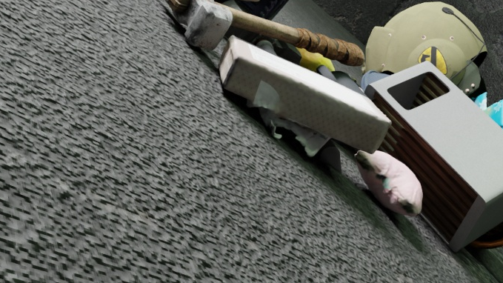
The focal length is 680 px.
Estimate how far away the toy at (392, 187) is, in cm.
80.9
